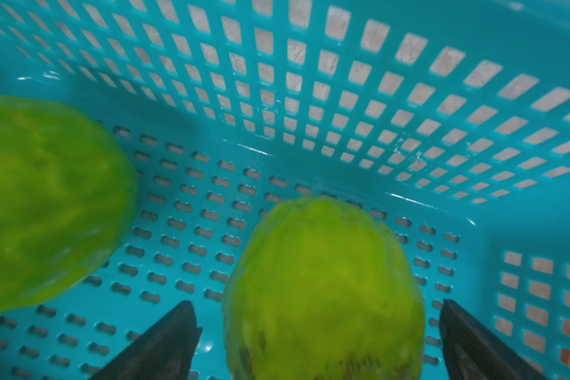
Does the end effector have to travel left to line up with the blue basket seen at <472, 97>? Reply YES or NO. -> NO
What is the depth value of the blue basket seen at <472, 97>, in inches? Use a full sentence. -> The blue basket seen at <472, 97> appears at a camera distance of 3 inches.
Vertically, in the gripper's view, how far is the blue basket seen at <472, 97> from the jaws' center line, in inches? Use a full sentence. -> The up/down move of the end effector in its own frame that lines it up with the blue basket seen at <472, 97> is 3 inches up.
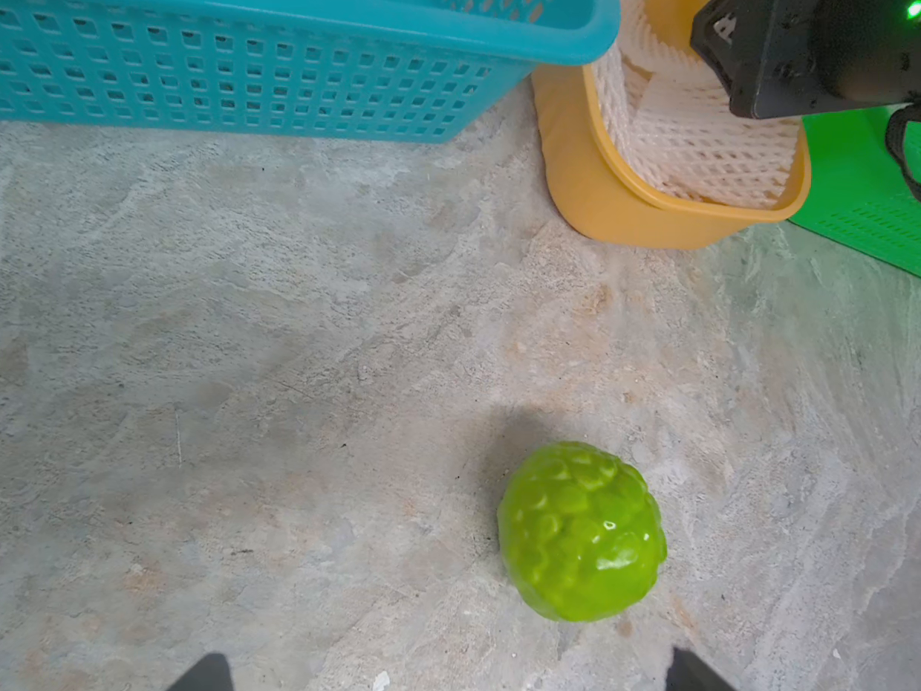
Does the end effector have to travel left to line up with the blue basket seen at <327, 26>? Reply YES or NO. -> YES
What is the depth value of the blue basket seen at <327, 26>, in inches? Use a full sentence. -> The blue basket seen at <327, 26> appears at a camera distance of 6 inches.
Vertically, in the gripper's view, how far is the blue basket seen at <327, 26> from the jaws' center line, in inches? Use a full sentence. -> The up/down move of the end effector in its own frame that lines it up with the blue basket seen at <327, 26> is 4 inches up.
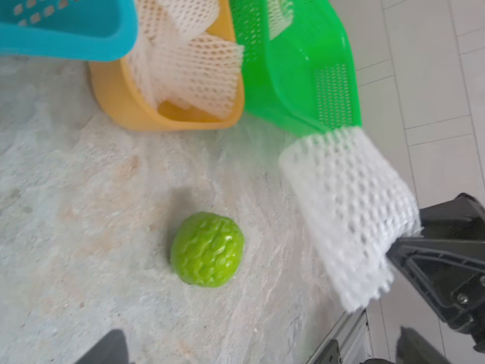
Does the end effector have to travel left to line up with the fruit seen at <206, 253>? Reply YES or NO. -> YES
What is the depth value of the fruit seen at <206, 253>, in inches? Use a full sentence. -> The fruit seen at <206, 253> appears at a camera distance of 12 inches.
